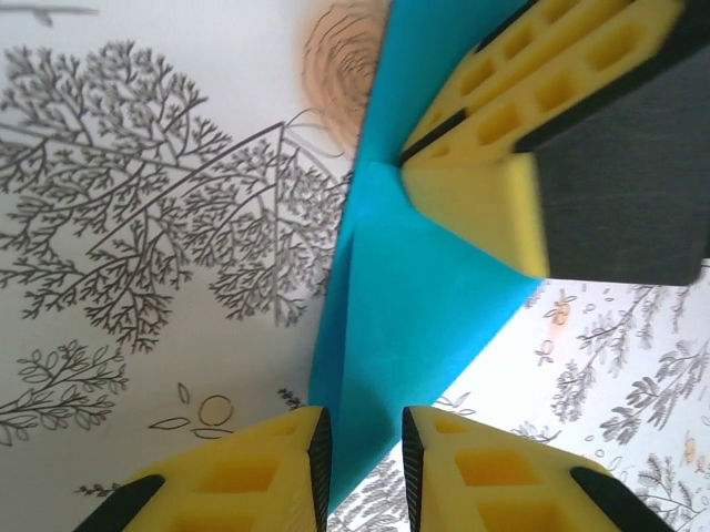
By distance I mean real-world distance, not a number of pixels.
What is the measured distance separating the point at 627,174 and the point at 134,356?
102mm

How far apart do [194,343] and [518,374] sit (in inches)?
4.39

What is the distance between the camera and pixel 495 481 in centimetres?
7.0

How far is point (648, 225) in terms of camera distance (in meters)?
0.086

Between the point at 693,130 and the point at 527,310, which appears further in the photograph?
the point at 527,310

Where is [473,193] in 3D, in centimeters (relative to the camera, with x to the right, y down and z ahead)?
(2.5, -1.6, 9.4)

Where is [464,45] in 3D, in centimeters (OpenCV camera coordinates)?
(3.2, -6.6, 12.9)

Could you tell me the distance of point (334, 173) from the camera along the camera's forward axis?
0.110m

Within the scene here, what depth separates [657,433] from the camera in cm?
21.2

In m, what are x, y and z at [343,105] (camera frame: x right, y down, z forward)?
(-0.004, -0.041, 0.110)

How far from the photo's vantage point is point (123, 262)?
0.282 ft

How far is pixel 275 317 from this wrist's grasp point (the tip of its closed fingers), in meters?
0.033

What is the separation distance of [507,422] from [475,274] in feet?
0.196

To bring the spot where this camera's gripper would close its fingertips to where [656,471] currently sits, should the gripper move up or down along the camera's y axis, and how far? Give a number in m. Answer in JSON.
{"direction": "down", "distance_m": 0.068}

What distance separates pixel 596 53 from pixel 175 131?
0.280 ft

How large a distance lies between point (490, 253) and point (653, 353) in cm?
15.5

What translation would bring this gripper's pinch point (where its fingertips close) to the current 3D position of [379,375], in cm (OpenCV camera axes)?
(0.4, -0.6, 1.8)

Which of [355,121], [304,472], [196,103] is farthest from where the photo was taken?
[355,121]

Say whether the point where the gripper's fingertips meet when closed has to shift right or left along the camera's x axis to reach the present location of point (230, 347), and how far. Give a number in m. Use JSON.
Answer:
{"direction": "left", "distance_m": 0.031}

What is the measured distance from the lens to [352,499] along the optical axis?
11.8cm

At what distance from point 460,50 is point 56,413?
0.136 meters

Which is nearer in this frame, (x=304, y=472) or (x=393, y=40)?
(x=304, y=472)

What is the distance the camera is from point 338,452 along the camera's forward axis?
4.05 inches

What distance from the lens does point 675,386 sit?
219 mm

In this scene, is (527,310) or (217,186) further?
(527,310)

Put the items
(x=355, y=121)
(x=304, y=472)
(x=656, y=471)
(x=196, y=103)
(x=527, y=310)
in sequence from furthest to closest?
(x=656, y=471), (x=527, y=310), (x=355, y=121), (x=196, y=103), (x=304, y=472)

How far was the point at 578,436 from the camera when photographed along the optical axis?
0.574ft
